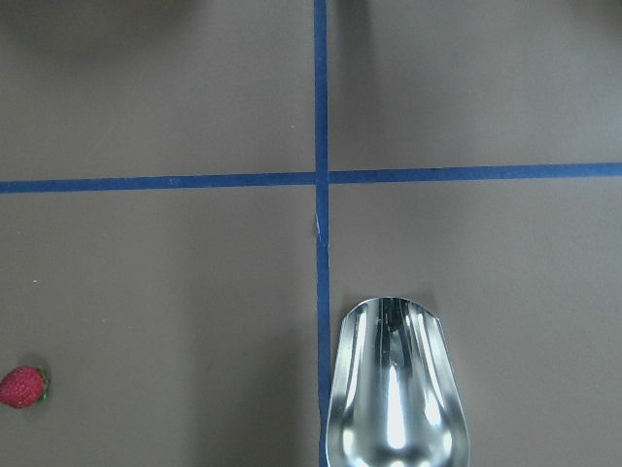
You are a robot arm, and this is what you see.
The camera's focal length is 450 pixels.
[request] What distance separates pixel column 10, row 183 from the camera? (in centimetres) Digits only.
[reply] 37.7
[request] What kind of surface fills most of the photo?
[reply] It is a plain, flat grey surface divided by crossing lines.
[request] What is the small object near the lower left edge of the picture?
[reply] A strawberry
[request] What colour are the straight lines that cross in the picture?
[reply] The lines are blue.
